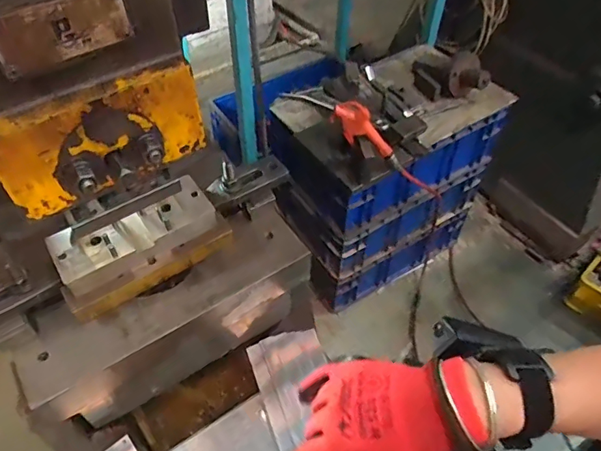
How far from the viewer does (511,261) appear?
142.1cm

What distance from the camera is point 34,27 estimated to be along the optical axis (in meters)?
0.305

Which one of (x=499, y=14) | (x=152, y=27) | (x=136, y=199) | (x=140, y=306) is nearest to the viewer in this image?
(x=152, y=27)

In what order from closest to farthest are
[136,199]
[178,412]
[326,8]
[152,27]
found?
[152,27] < [136,199] < [178,412] < [326,8]

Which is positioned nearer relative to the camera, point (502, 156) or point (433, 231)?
point (433, 231)

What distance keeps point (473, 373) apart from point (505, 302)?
1.111m

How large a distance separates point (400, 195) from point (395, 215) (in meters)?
0.063

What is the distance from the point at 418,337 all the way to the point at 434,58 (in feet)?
2.303

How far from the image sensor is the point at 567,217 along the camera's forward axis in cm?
146.0

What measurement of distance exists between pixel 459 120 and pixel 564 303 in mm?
646

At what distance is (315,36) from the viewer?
205.8 cm

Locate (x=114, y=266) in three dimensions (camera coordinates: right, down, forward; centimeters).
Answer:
(-21.8, 4.9, 55.0)

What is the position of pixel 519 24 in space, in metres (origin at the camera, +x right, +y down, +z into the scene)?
(0.655, -0.603, 1.453)

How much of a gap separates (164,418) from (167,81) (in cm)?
90.0

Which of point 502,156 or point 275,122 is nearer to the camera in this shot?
point 275,122

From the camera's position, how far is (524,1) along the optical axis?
1.372 m

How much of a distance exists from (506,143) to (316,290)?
73.8 cm

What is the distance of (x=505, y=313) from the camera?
4.343ft

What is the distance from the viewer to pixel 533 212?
1.402 meters

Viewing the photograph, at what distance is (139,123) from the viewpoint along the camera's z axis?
1.279 feet

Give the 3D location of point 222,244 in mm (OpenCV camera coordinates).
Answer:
(-100, 24, 604)

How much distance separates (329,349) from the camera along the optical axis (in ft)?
4.348

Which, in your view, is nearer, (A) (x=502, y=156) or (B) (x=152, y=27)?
(B) (x=152, y=27)
